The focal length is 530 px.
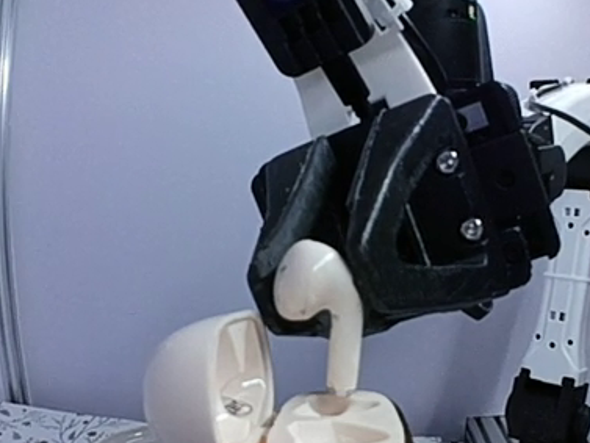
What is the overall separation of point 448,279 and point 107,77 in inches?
28.76

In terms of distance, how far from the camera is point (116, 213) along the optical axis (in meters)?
0.760

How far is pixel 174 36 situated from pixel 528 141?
0.661 m

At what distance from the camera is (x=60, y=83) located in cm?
75.7

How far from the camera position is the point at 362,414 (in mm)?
85

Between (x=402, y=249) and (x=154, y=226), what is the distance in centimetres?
64.6

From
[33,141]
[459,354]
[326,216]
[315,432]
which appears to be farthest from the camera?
[33,141]

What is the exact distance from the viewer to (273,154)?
0.722m

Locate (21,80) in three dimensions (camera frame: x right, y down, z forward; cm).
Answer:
(-44.3, -22.6, 76.7)

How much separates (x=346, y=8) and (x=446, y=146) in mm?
55

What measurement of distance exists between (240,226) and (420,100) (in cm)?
59.7

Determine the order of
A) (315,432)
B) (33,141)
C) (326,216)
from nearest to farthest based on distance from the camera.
(315,432), (326,216), (33,141)

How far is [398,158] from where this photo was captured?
0.126 metres

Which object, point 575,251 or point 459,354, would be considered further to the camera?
point 459,354

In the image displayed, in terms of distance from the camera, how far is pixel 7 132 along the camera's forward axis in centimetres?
77.4

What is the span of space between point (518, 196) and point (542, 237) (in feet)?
0.057

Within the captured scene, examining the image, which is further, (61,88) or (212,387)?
(61,88)

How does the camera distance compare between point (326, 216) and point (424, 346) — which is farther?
point (424, 346)

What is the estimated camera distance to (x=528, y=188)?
0.163m

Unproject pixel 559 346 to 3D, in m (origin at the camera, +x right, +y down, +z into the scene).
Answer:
(0.255, 0.121, 0.464)

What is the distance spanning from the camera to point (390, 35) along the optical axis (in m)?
0.183

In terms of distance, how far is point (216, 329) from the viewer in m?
0.086

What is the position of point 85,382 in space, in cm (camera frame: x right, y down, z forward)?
(-34.1, 25.6, 79.2)
